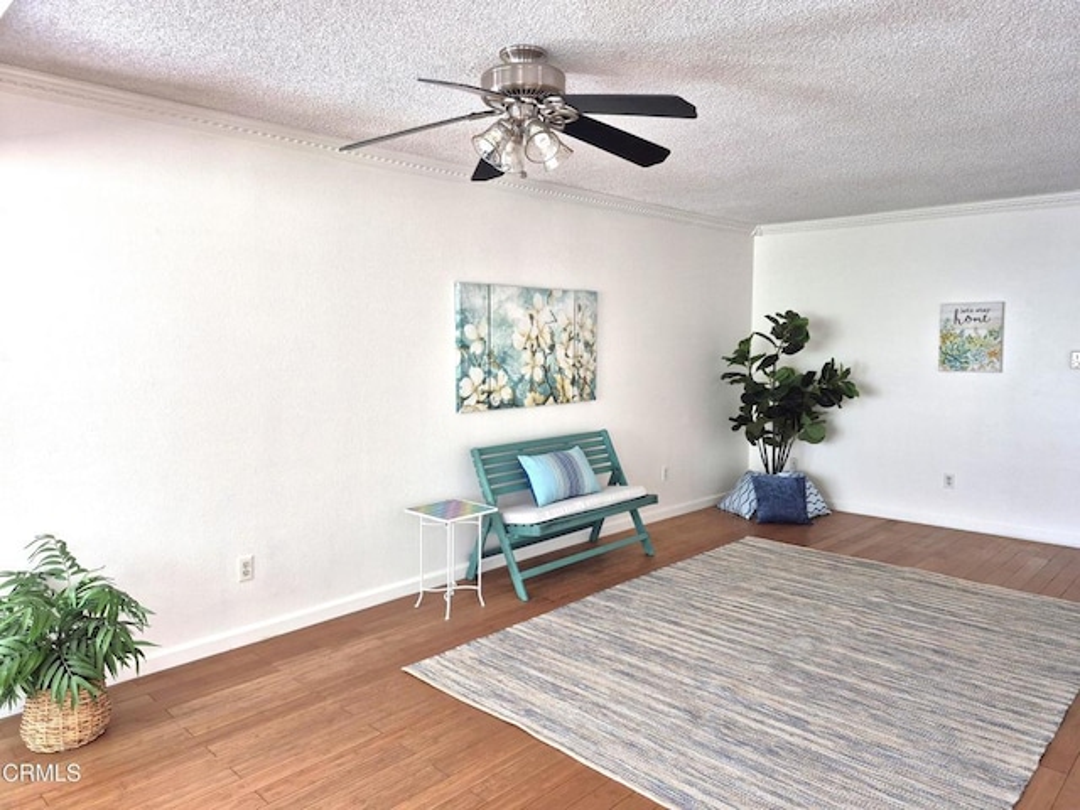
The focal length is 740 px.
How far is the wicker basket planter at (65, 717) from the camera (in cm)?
250.6
